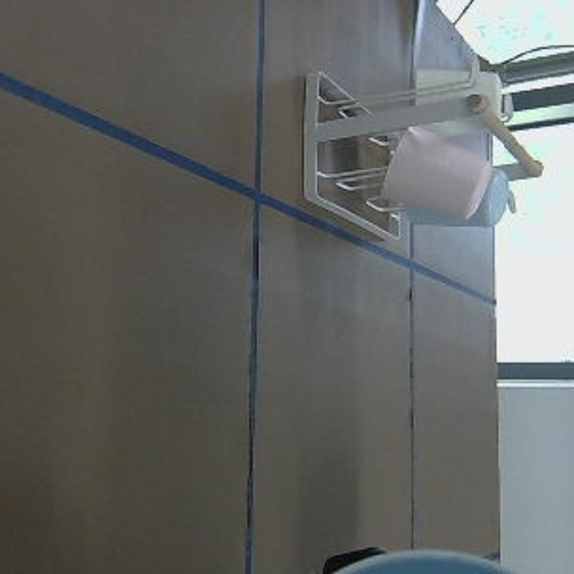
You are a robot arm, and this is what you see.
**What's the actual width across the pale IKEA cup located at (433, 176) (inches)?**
3.5

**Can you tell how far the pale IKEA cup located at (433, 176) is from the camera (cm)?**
81.5

